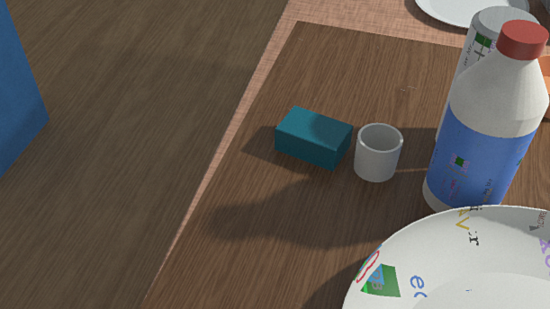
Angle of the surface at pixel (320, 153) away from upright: 0°
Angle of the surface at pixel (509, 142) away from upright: 0°
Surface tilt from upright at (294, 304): 90°
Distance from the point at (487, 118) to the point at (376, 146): 13.7 centimeters
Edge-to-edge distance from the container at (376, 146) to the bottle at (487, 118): 2.7 centimeters
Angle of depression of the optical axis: 44°
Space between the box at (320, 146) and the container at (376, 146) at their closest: 1.1 centimeters
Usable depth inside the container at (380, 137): 3.1 centimeters
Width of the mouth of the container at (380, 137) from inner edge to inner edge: 3.4 centimeters
